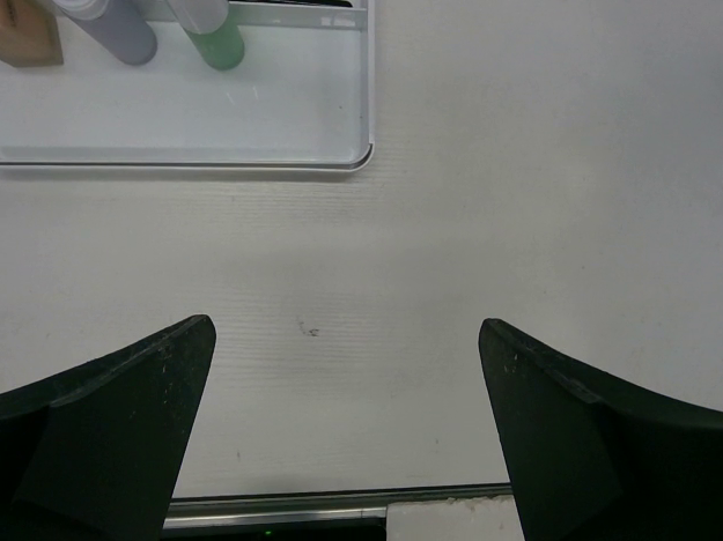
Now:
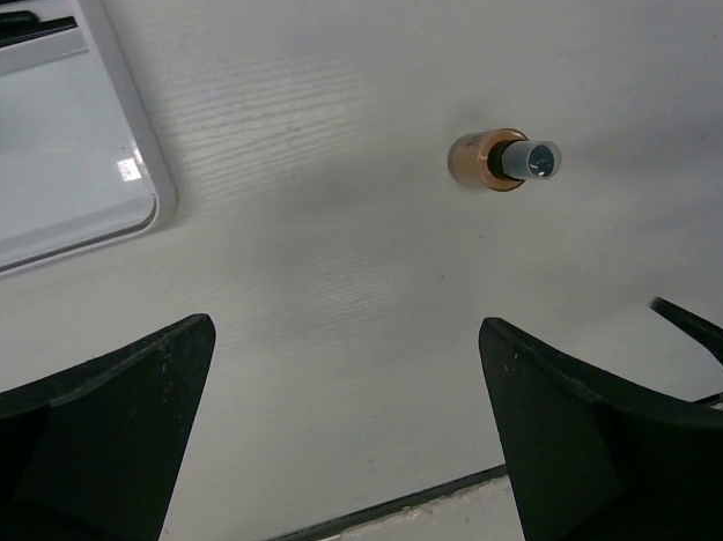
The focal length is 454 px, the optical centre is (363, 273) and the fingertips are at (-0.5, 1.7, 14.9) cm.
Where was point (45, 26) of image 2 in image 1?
[320, 0]
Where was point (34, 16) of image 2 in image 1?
out of view
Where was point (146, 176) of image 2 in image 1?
[368, 130]
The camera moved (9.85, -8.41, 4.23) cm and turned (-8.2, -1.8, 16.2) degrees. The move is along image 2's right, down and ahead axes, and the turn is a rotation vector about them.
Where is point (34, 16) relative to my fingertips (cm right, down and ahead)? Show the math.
Match in image 1: out of view, so can't triangulate
Estimated depth ≈ 24.6 cm
Right of the camera ≈ -18.1 cm
Down from the camera ≈ -14.1 cm
Offset = (right, down, depth) - fingertips = (-18.1, -14.1, 24.6) - (-0.5, 1.7, 14.9) = (-17.6, -15.8, 9.7) cm
Between the fingers? no
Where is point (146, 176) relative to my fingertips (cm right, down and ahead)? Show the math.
Match in image 1: (368, 130)
Lens distortion: small
With the camera's turn undone = (368, 130) rotated by (8.2, 1.8, -16.2) degrees = (331, 58)
Parallax in x = 331 - 146 = 185 px
Pixels from centre = 331 - 363 = -32 px
Depth = (focal length · move right - pixels from centre · move ahead) / parallax = (454 · 9.85 - (-32) · 4.23) / 185 = (4471.9 - (-135.36)) / 185 = 4607.26 / 185 = 24.9 cm
Right of the camera = (x - centre x) · depth / focal length = (146 - 363) · 24.9 / 454 = -11.9 cm
Down from the camera = (y - centre y) · depth / focal length = (176 - 273) · 24.9 / 454 = -5.3 cm
Offset = (right, down, depth) - fingertips = (-11.9, -5.3, 24.9) - (-0.5, 1.7, 14.9) = (-11.4, -7.0, 10.0) cm
Between the fingers? no
